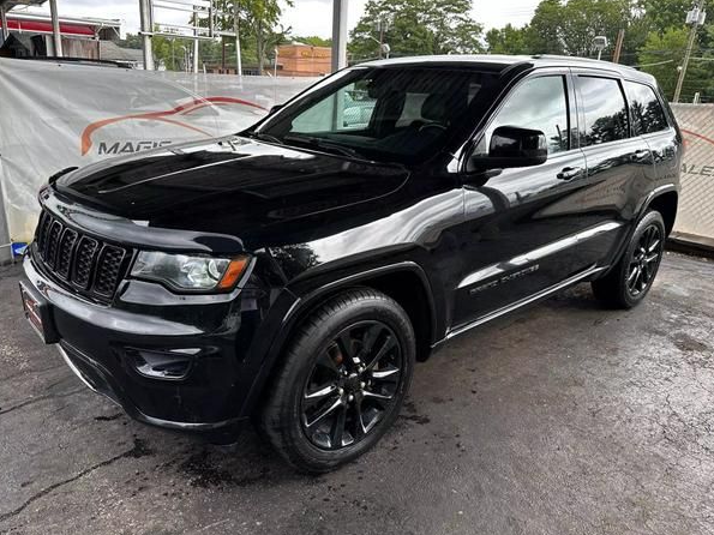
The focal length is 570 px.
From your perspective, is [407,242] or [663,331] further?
[663,331]

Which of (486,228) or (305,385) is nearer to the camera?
(305,385)

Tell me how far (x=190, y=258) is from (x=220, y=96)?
4797mm

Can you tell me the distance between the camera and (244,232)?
2059mm

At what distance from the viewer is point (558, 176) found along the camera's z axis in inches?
131

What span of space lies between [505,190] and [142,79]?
4.32 m

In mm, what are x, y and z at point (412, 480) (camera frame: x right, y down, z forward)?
(247, 951, 2561)

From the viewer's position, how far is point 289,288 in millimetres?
2122

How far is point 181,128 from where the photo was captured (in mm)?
6162

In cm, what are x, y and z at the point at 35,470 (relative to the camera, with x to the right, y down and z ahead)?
(-141, 89, 252)

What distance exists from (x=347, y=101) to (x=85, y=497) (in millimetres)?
2688

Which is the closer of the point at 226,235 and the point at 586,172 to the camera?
the point at 226,235

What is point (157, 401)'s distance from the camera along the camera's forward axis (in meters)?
2.12

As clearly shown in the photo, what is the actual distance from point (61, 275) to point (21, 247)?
11.1ft

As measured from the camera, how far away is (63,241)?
242 centimetres

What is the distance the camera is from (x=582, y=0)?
2883 inches

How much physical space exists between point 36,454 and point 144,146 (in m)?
3.97

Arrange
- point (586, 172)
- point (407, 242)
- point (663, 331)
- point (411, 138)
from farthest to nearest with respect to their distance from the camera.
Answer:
point (663, 331) > point (586, 172) > point (411, 138) > point (407, 242)

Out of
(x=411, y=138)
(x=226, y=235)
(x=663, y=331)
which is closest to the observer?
(x=226, y=235)

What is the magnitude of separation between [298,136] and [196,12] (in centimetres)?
877

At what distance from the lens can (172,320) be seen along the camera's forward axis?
2.04 m

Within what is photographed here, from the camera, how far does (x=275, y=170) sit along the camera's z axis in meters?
2.68

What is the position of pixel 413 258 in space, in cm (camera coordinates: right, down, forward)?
(25, -4, 254)
